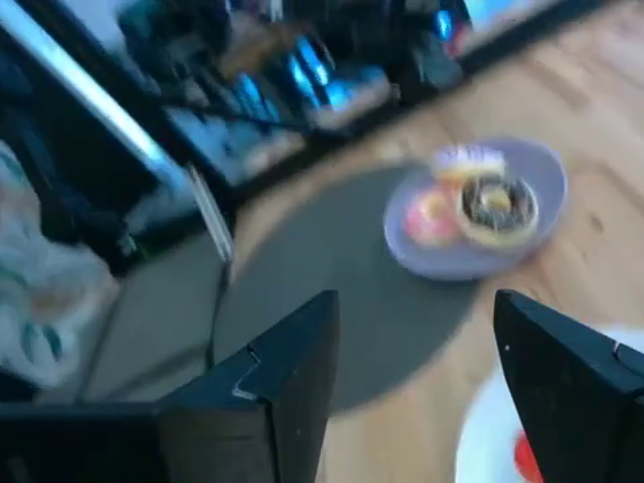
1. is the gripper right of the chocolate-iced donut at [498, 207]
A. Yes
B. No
B
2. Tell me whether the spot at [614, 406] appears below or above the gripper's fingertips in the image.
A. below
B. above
A
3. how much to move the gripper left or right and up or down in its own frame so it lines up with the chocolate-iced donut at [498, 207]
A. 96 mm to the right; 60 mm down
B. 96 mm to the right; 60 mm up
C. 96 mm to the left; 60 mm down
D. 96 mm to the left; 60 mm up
A
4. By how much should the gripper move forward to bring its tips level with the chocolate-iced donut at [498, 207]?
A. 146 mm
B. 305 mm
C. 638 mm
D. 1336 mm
B
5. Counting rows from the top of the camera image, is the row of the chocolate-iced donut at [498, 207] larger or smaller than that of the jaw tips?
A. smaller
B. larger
A
